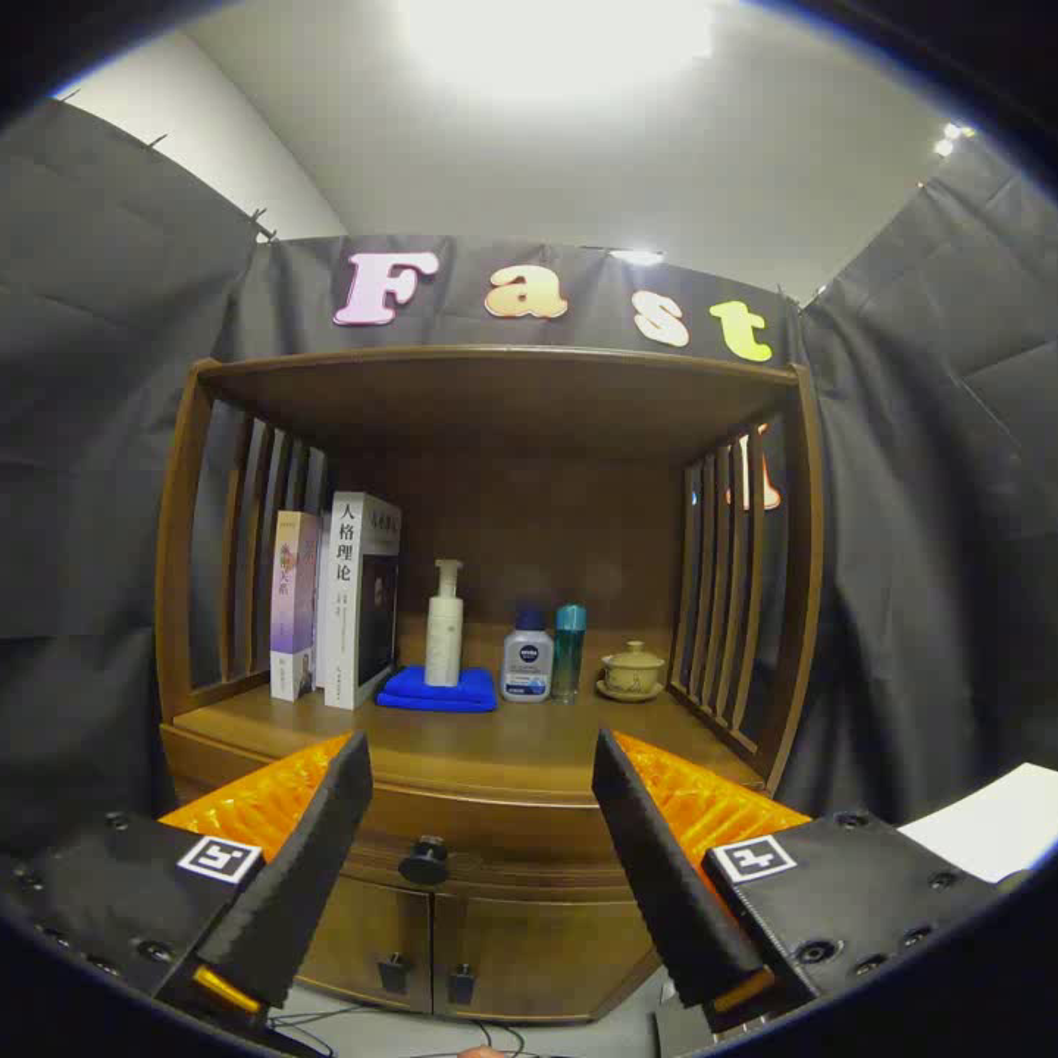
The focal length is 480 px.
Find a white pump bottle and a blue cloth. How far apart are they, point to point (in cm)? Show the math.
White pump bottle: at (444, 607), depth ≈ 57.2 cm
Blue cloth: at (404, 692), depth ≈ 50.7 cm
Gap in the image plane ≈ 11.0 cm
Depth gap = 57.2 − 50.7 = 6.5 cm
Total distance = √(gap in the image plane² + depth gap²) = √(11.0² + 6.5²) = 12.8 cm
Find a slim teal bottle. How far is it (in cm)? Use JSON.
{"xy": [569, 644], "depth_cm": 56.0}
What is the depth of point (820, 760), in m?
0.813
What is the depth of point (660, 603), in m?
0.645
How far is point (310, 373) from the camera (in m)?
0.384
